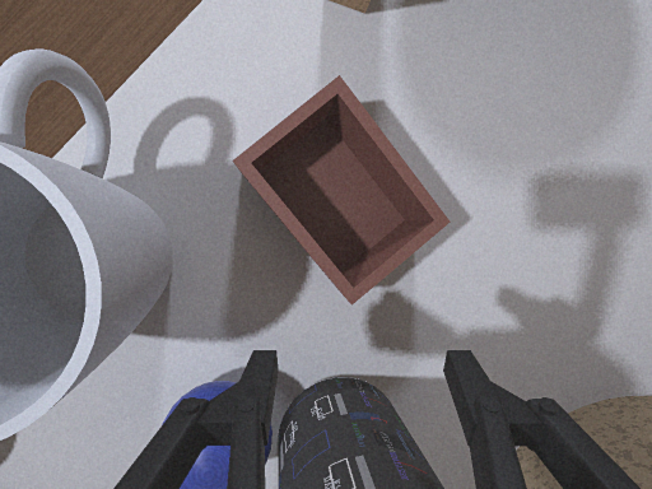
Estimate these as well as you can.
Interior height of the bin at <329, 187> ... 4.3 centimeters
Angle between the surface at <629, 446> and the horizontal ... 87 degrees
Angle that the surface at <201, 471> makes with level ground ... 7 degrees
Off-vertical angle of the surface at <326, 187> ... 90 degrees
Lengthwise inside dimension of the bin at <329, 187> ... 7.4 centimeters
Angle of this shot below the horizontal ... 82 degrees
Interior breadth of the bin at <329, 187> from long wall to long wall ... 5.1 centimeters
